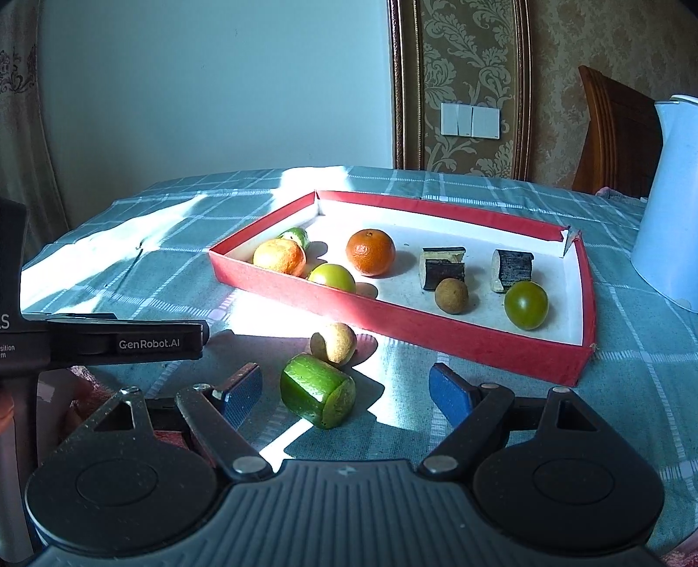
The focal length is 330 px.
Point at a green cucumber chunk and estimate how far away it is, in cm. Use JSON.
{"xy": [317, 397], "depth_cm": 15.3}
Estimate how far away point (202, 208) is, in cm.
49.7
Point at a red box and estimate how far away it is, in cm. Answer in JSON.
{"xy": [459, 335], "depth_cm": 18.8}
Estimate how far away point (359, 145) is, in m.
0.83
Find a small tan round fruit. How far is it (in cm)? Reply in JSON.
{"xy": [333, 342], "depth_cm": 19.3}
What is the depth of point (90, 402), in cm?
14.8
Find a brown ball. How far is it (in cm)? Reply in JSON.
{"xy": [451, 295], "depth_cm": 22.7}
